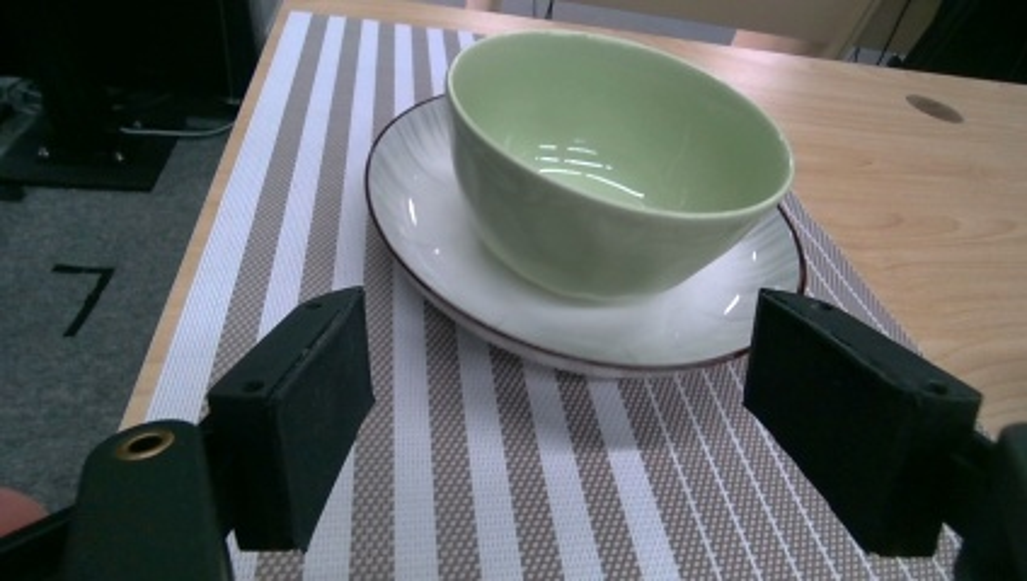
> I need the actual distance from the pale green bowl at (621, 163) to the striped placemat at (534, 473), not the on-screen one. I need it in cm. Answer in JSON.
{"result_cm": 14.6}
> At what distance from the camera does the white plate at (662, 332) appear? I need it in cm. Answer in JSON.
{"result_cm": 20.2}
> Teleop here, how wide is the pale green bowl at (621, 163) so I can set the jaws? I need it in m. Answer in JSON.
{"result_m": 0.112}
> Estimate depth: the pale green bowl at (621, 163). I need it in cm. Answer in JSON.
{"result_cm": 24.1}
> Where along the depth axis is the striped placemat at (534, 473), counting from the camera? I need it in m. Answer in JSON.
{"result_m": 0.161}
